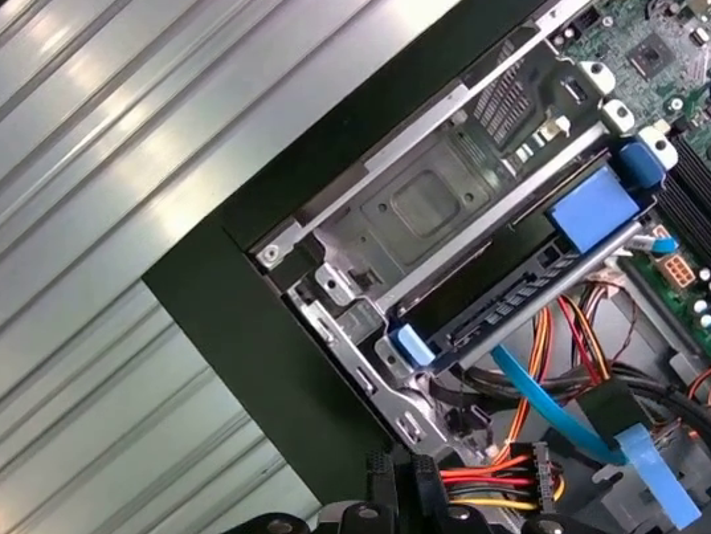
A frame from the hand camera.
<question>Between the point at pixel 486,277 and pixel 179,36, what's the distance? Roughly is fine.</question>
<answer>About 29 cm.</answer>
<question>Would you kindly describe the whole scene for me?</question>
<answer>An open computer case with a dark outer edge sits against a ridged, silvery surface. Inside are a metal drive bay with blue plastic parts, a bundle of colourful wires, blue cables and part of a green circuit board. Black gripper parts are visible at the bottom edge of the photo.</answer>
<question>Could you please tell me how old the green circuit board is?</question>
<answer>I'm sorry, but the circuit board's age can't be told from this photo.</answer>
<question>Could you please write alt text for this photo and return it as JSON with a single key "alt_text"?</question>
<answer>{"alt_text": "Inside of an open computer case with a metal drive bay, blue plastic parts, colourful cables and part of a green circuit board, beside a ridged metallic surface."}</answer>
